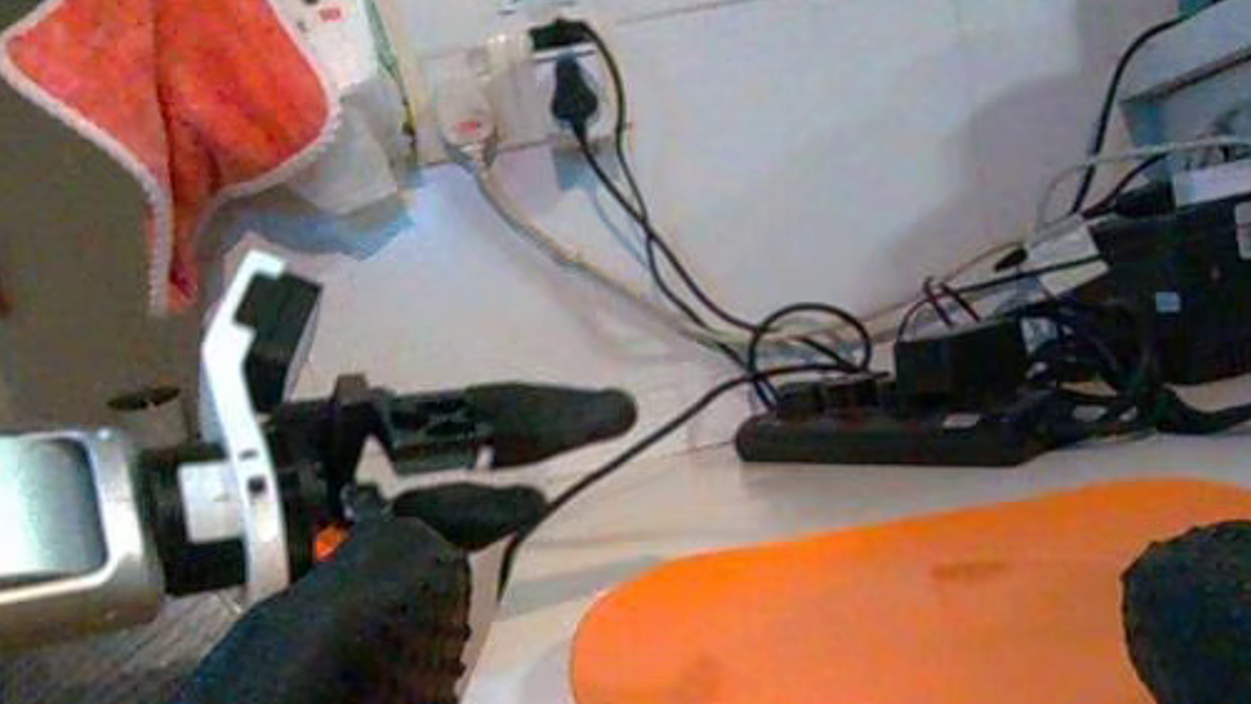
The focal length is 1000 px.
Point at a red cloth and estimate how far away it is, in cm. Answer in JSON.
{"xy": [193, 51], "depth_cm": 63.4}
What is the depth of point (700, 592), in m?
0.36
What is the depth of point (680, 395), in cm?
80.0
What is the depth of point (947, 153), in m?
0.79
